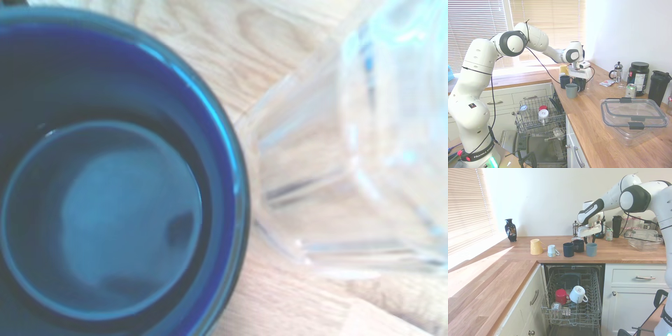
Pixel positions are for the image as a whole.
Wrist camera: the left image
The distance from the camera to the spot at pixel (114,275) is 0.180 meters.
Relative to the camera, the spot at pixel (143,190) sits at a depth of 0.186 meters.
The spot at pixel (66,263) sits 0.178 meters from the camera.
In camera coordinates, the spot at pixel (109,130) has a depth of 0.184 meters.
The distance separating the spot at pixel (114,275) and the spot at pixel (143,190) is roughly 0.038 meters.
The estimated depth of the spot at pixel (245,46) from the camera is 0.206 meters.
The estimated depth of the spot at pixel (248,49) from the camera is 0.206 meters.
